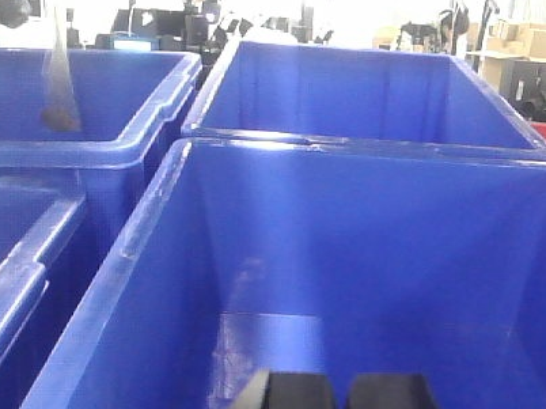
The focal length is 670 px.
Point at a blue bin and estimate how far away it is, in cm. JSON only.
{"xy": [387, 102], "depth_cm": 101.1}
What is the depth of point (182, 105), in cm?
62.1
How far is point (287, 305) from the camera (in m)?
0.641
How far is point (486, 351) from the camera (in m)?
0.621
